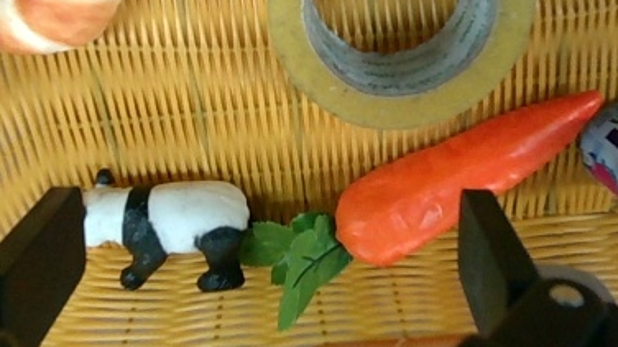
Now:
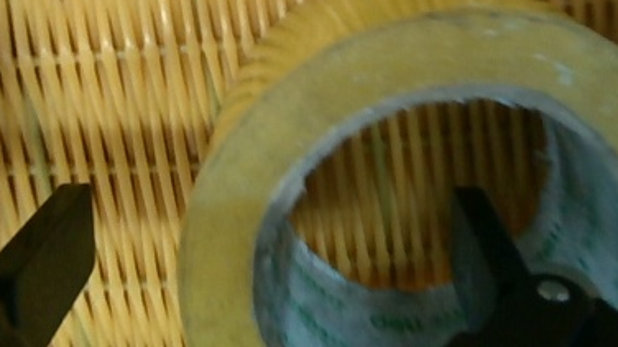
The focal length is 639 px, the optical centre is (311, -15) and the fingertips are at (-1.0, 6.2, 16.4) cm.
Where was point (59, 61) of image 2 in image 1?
out of view
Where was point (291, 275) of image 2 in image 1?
[319, 26]
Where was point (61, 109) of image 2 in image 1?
out of view
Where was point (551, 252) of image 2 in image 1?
[462, 20]
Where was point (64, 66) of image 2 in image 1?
out of view
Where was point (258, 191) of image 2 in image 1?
out of view
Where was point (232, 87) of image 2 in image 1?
out of view
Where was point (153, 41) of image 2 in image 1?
out of view
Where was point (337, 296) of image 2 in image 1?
[343, 49]
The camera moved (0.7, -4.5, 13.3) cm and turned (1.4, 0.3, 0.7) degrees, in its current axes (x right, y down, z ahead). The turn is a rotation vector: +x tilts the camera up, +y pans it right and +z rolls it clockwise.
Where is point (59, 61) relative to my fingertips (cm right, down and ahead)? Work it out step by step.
In image 1: out of view, so can't triangulate
Depth ~ 16.6 cm
Right of the camera = (x - centre x) * depth / focal length = (59 - 311) * 16.6 / 639 = -6.5 cm
Down from the camera = (y - centre y) * depth / focal length = (61 - (-15)) * 16.6 / 639 = 2.0 cm
Offset = (right, down, depth) - fingertips = (-6.5, 2.0, 16.6) - (-1.0, 6.2, 16.4) = (-5.5, -4.2, 0.2) cm
Between the fingers? no
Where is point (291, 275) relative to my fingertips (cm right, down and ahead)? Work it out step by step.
In image 1: (319, 26)
Lens distortion: small
Without the rotation = (319, 26) rotated by (-1.4, -0.3, -0.7) degrees = (316, 42)
Shift in y = 42 - 275 = -233 px
Pixels from centre = 42 - (-15) = 57 px
Depth = (focal length * move down - pixels from centre * move ahead) / shift = (639 * (-4.5) - 57 * 13.3) / (-233) = (-2875.5 - 758.1) / (-233) = -3633.6 / (-233) = 15.6 cm
Right of the camera = (x - centre x) * depth / focal length = (291 - 311) * 15.6 / 639 = -0.5 cm
Down from the camera = (y - centre y) * depth / focal length = (275 - (-15)) * 15.6 / 639 = 7.1 cm
Offset = (right, down, depth) - fingertips = (-0.5, 7.1, 15.6) - (-1.0, 6.2, 16.4) = (0.5, 0.9, -0.8) cm
Between the fingers? yes
